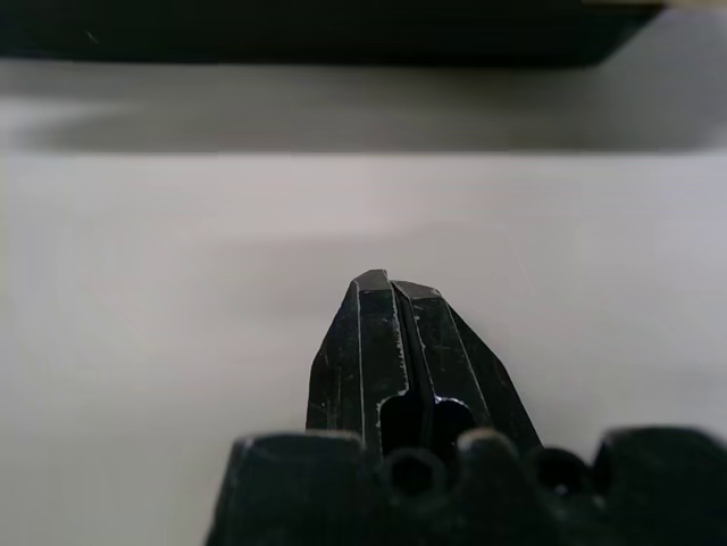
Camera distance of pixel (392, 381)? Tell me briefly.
From where the picture was taken, pixel (392, 381) is about 2.5 inches away.

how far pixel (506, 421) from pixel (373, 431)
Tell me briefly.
From pixel (506, 421) to pixel (373, 431) it is 0.7 inches.

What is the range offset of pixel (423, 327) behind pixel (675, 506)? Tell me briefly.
The camera's distance to pixel (423, 327) is greater than its distance to pixel (675, 506) by 1.0 inches.

